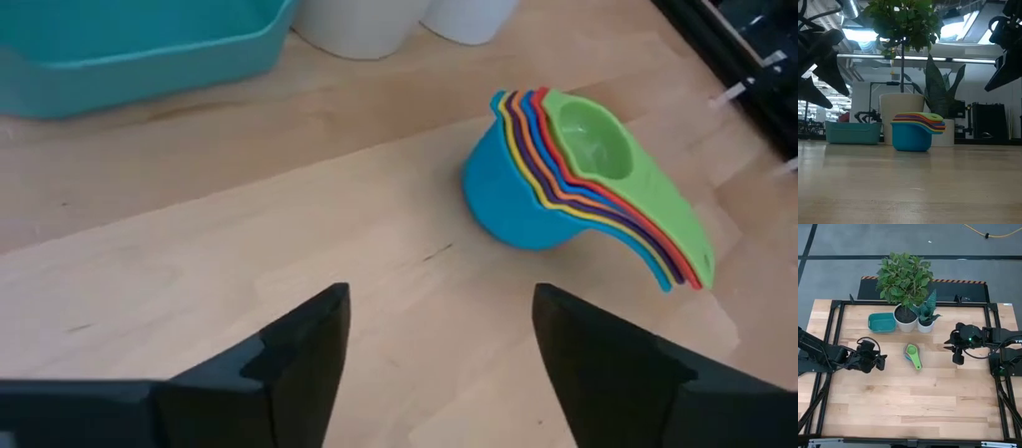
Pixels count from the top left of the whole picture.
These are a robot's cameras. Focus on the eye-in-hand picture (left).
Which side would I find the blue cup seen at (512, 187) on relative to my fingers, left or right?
Pretty sure it's right.
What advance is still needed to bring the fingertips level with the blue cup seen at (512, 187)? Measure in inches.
Estimated 4.3 in.
